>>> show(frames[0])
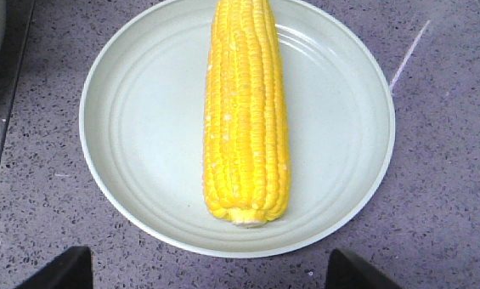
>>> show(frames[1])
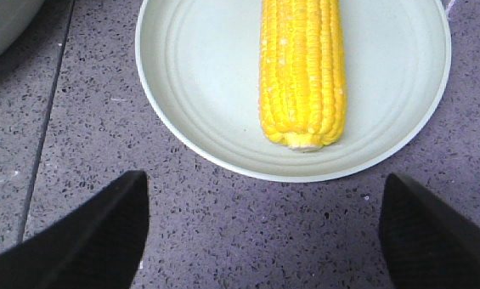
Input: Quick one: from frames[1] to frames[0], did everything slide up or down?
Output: Down
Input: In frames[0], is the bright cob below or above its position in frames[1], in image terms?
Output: Below
